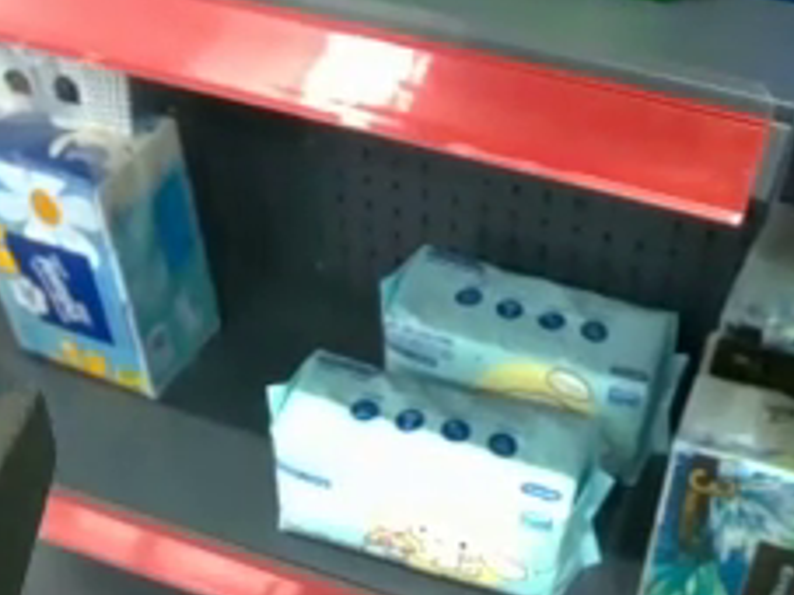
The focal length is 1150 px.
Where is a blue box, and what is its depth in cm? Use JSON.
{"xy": [75, 194], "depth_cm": 72.8}
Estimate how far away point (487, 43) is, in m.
0.430
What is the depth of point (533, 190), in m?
0.805
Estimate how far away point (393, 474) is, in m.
0.702
